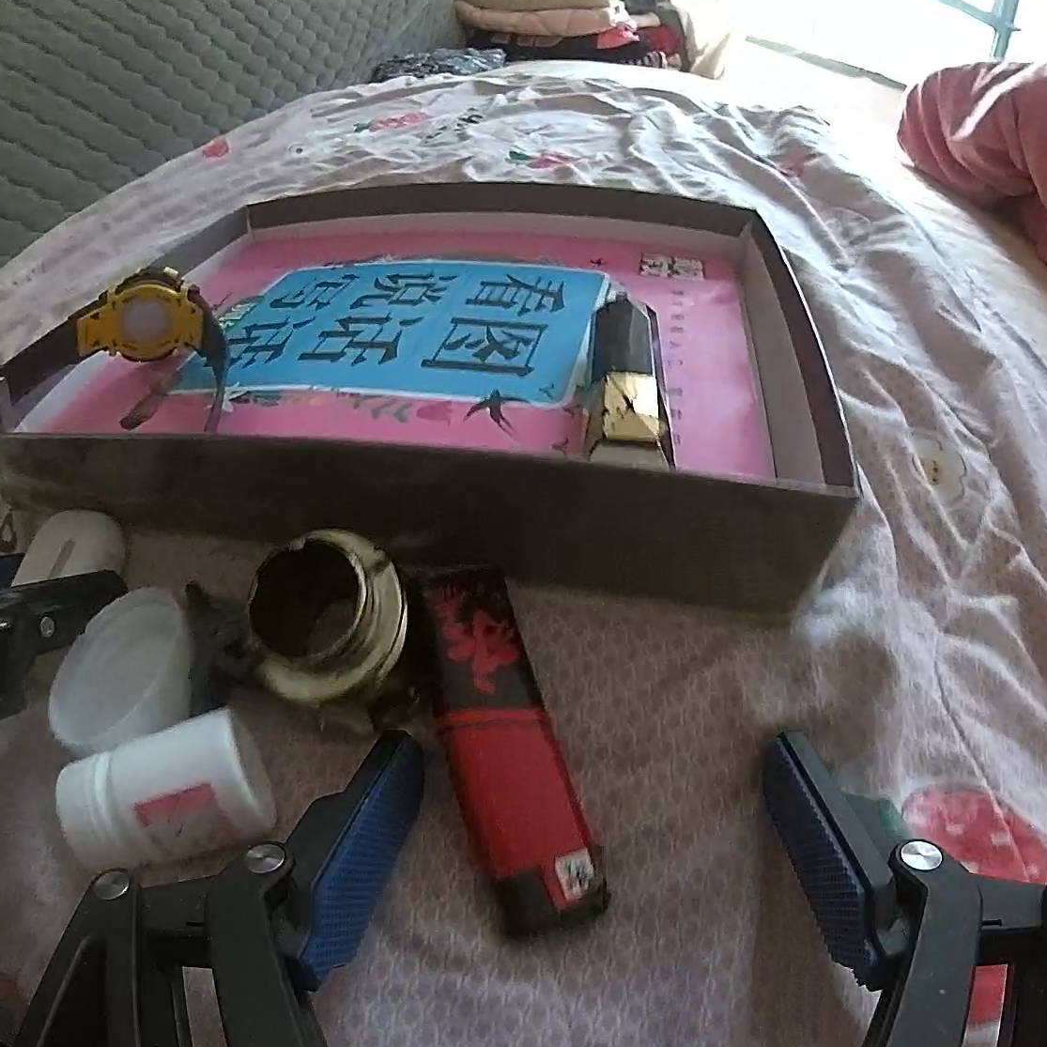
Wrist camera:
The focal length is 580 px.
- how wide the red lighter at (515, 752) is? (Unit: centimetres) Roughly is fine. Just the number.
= 2
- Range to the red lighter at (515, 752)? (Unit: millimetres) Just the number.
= 112
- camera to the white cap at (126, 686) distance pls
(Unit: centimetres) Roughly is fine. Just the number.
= 11
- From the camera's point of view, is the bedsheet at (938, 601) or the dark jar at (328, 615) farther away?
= bedsheet
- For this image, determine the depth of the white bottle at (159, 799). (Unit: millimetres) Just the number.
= 83
